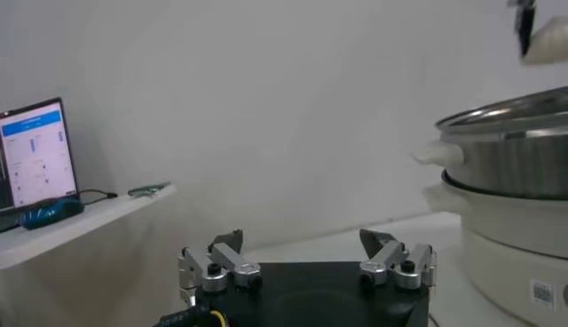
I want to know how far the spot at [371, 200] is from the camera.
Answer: 69.0 centimetres
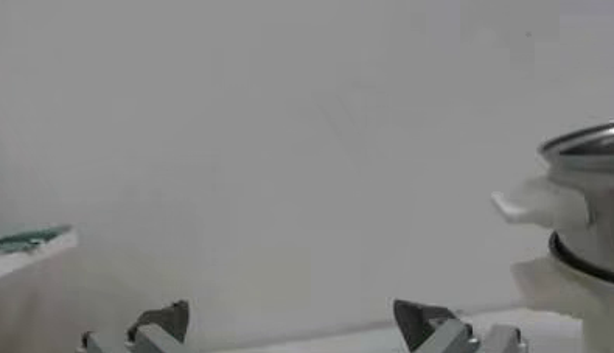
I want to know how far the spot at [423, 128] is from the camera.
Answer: 65.9 centimetres
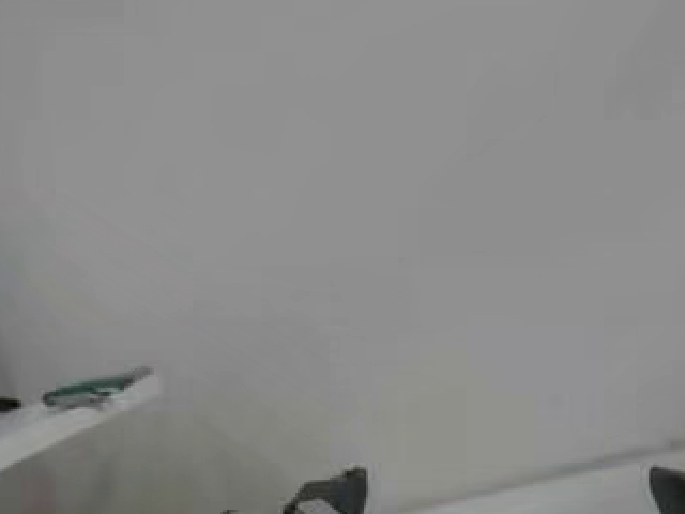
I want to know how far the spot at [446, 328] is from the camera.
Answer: 70.3 centimetres
